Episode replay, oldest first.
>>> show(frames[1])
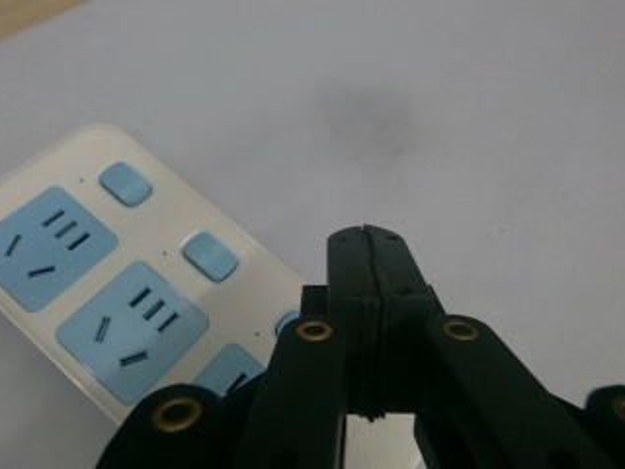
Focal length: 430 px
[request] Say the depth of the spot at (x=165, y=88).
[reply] ~0.215 m
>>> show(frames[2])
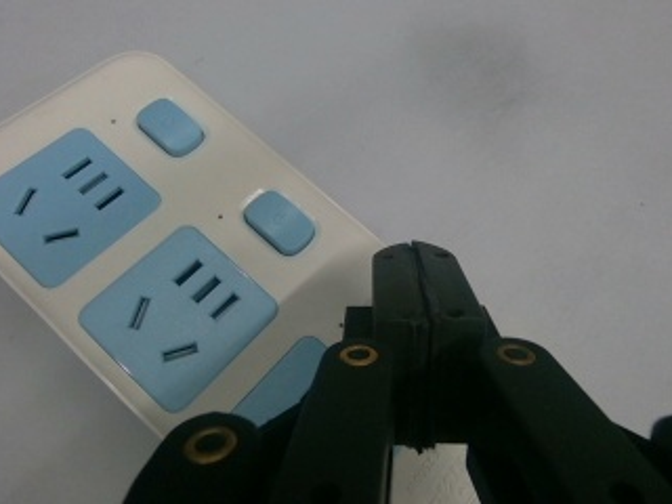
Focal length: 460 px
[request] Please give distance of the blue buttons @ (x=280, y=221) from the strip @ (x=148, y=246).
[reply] ~0.033 m
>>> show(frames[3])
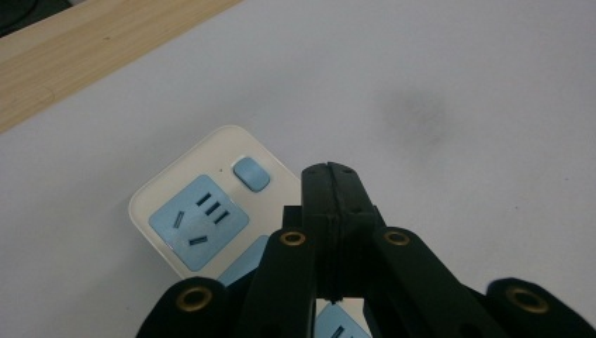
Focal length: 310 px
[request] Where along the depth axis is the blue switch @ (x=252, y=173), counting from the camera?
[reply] ~0.152 m
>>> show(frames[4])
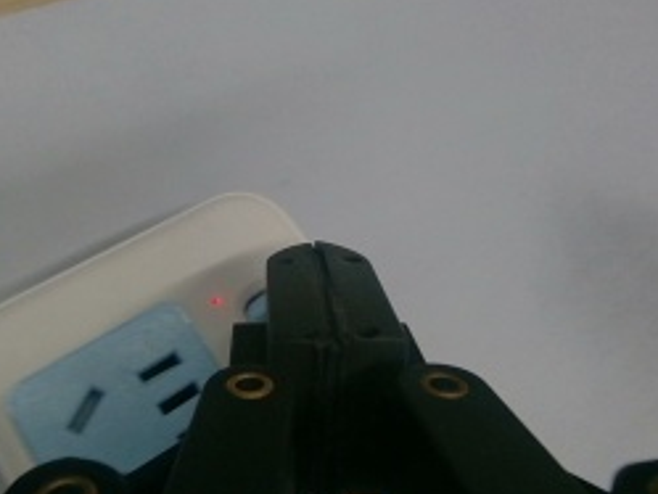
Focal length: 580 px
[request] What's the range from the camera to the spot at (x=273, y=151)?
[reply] ~0.166 m
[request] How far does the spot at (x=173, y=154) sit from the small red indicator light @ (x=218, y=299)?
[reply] ~0.062 m
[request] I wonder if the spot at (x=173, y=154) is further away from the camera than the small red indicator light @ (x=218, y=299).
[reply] yes
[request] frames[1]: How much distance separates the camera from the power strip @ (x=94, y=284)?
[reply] ~0.138 m
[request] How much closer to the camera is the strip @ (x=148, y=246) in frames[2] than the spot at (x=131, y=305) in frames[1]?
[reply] 0.020 m
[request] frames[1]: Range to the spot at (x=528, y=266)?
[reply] ~0.200 m
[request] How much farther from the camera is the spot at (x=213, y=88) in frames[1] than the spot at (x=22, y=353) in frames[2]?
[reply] 0.086 m
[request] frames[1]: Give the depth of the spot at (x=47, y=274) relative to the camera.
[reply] ~0.137 m
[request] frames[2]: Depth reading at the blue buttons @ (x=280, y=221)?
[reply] ~0.122 m
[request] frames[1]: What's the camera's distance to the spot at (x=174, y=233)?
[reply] ~0.150 m
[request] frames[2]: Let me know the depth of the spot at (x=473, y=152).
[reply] ~0.171 m
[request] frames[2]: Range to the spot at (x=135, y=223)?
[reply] ~0.119 m
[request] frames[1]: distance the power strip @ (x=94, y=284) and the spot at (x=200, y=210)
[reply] ~0.043 m
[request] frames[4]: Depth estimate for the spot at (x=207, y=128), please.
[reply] ~0.162 m
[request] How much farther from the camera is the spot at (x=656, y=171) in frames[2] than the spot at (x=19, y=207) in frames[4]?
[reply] 0.041 m
